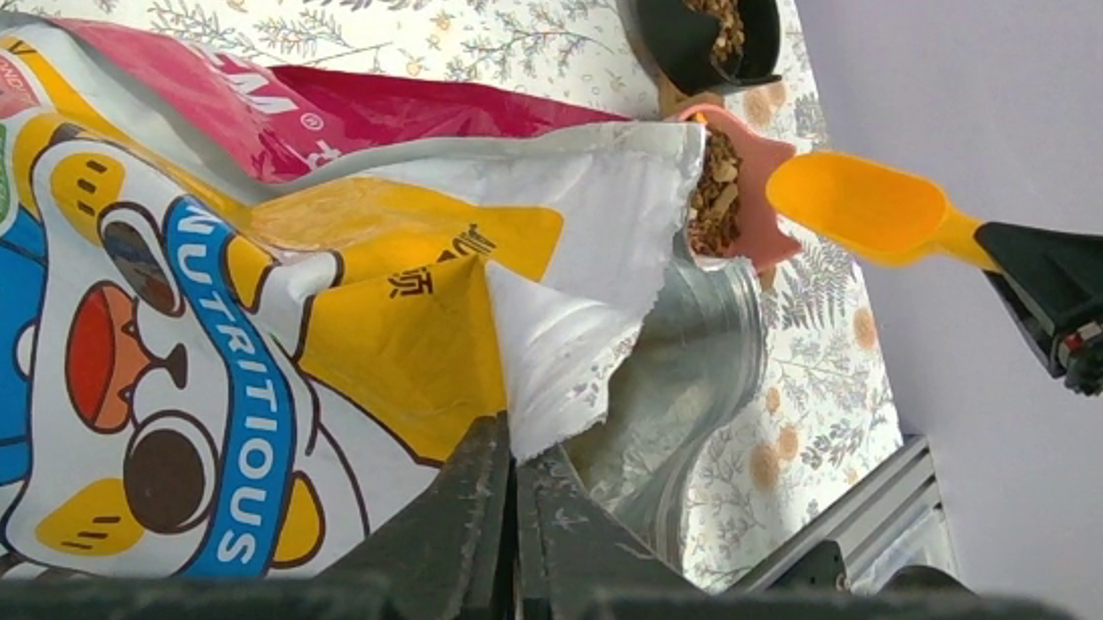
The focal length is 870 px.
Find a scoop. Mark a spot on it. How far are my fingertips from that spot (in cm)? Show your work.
Where the fingertips would meet: pixel (510, 435), depth ≈ 14.9 cm
Scoop: pixel (855, 207), depth ≈ 55.5 cm
Ahead = object depth - fingertip depth = 55.5 - 14.9 = 40.6 cm
Right of the fingertips ≈ 21.5 cm
Down from the fingertips ≈ -9.5 cm
Distance = √(ahead² + right² + down²) = √(40.6² + 21.5² + (-9.5)²) = 46.9 cm
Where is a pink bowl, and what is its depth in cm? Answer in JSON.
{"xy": [744, 186], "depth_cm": 64.8}
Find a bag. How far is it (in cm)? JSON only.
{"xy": [67, 318], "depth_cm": 17.6}
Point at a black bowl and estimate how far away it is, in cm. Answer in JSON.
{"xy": [704, 5], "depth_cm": 64.3}
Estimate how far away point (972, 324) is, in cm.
81.5
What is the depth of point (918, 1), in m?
0.769
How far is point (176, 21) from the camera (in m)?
0.415
